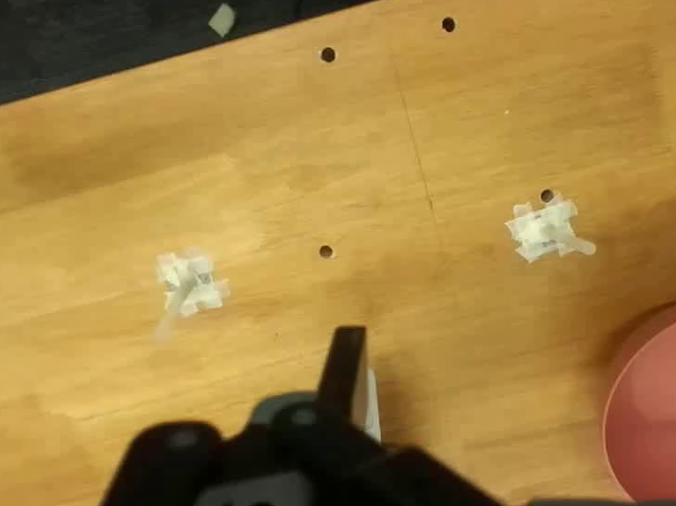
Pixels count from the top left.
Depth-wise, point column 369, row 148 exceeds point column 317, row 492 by 358 mm.
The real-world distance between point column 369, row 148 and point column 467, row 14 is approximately 107 mm.
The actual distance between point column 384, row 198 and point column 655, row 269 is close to 202 mm.
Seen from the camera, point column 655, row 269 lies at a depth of 468 mm.
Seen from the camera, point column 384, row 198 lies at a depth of 473 mm.
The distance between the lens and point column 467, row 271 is 482 mm.
